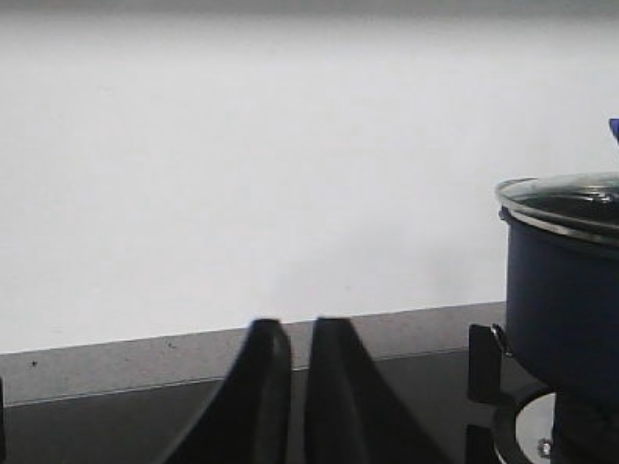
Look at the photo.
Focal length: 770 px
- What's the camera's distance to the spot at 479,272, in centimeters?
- It's 70.3cm away.
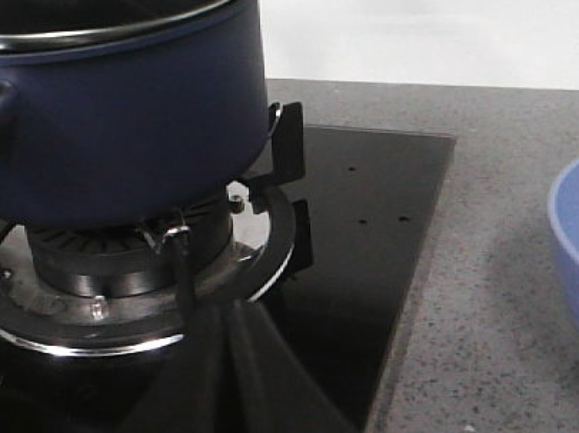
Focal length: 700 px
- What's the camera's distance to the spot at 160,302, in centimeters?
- It's 33.4cm away.
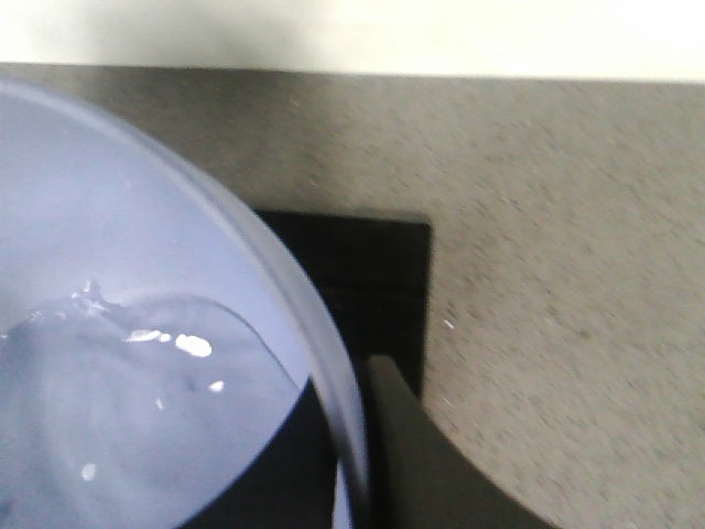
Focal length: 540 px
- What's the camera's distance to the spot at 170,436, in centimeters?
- It's 15.3cm away.
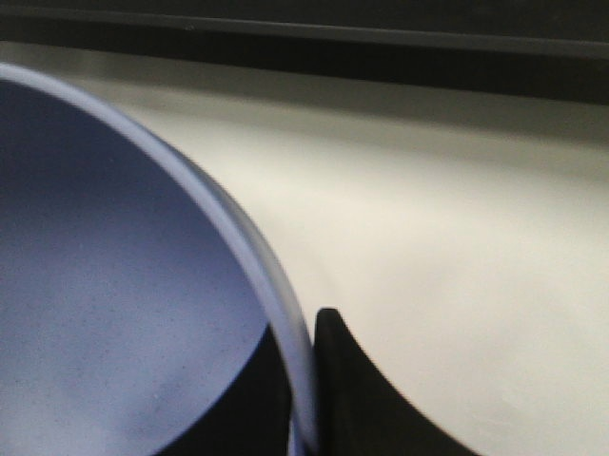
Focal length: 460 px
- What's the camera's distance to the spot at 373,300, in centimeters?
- It's 36.6cm away.
